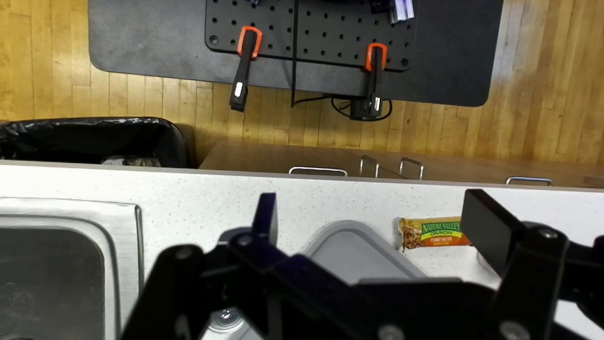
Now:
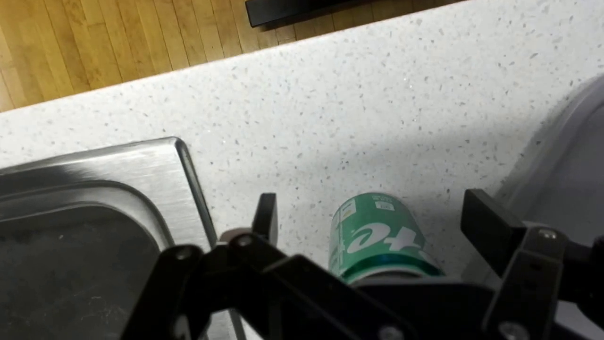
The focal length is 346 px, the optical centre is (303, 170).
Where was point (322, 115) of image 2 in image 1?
[218, 211]
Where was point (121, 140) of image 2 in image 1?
[101, 198]
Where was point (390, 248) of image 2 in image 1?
hidden
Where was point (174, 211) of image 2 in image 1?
[123, 243]
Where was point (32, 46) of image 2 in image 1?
out of view
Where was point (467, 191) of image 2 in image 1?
moved
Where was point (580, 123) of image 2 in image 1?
[326, 240]
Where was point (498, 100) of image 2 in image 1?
[297, 222]
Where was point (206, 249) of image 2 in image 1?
[136, 267]
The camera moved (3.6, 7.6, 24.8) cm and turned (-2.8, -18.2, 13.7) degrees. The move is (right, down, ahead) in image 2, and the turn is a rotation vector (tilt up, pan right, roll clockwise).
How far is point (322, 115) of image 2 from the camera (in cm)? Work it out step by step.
Same point in image 1: (218, 211)
Lens distortion: small
Without the rotation = (218, 211) rotated by (2.8, 18.2, -13.7) degrees = (339, 199)
Parallax in y = 199 - 115 = 84 px
Pixels from centre = 199 - 170 = 29 px
Depth = (focal length · move down - pixels from centre · move ahead) / parallax = (346 · 7.6 - 29 · 24.8) / 84 = (2629.6 - 719.2) / 84 = 1910.4 / 84 = 22.7 cm
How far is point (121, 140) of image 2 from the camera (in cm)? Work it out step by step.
Same point in image 1: (101, 198)
Lens distortion: small
Without the rotation = (101, 198) rotated by (2.8, 18.2, -13.7) degrees = (237, 208)
Parallax in x = 237 - 121 = 116 px
Pixels from centre = 237 - 303 = -66 px
Depth = (focal length · move right - pixels from centre · move ahead) / parallax = (346 · 3.6 - (-66) · 24.8) / 116 = (1245.6 - (-1636.8)) / 116 = 2882.4 / 116 = 24.8 cm
